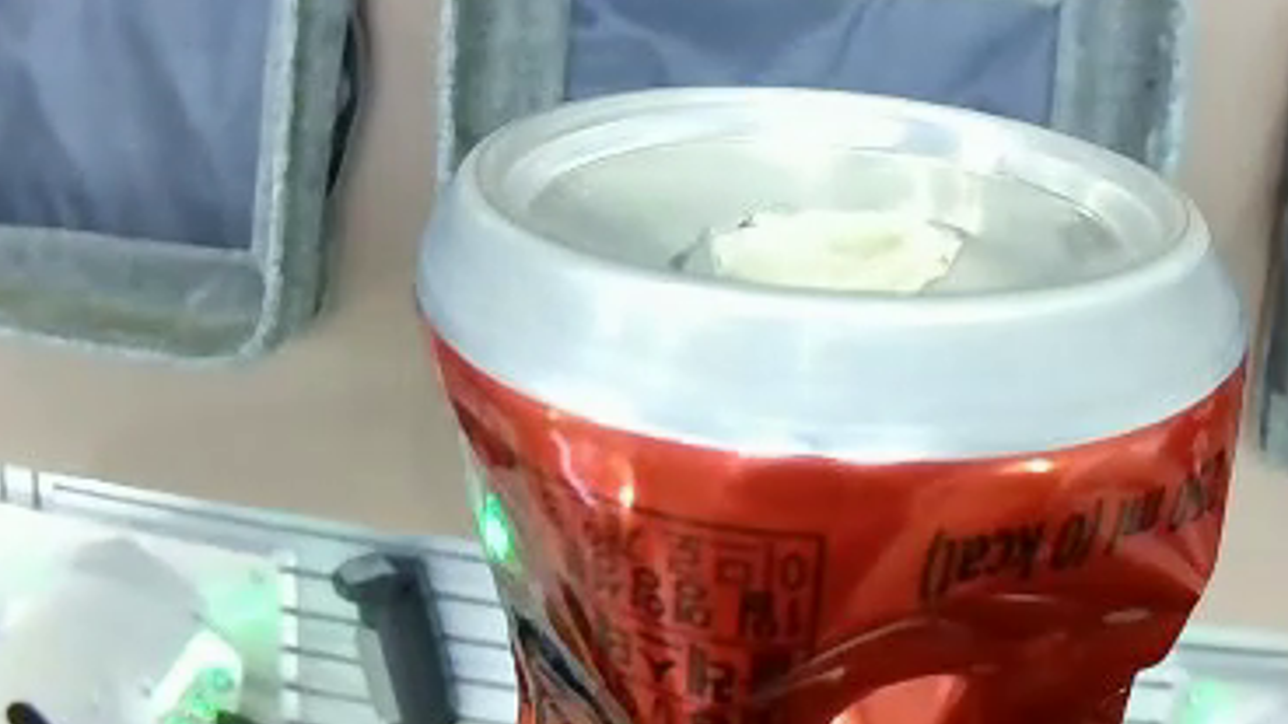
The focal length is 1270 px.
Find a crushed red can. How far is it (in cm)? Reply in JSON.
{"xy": [848, 389], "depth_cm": 7.6}
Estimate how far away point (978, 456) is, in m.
0.08
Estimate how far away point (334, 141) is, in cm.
54.8
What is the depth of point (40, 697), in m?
0.65
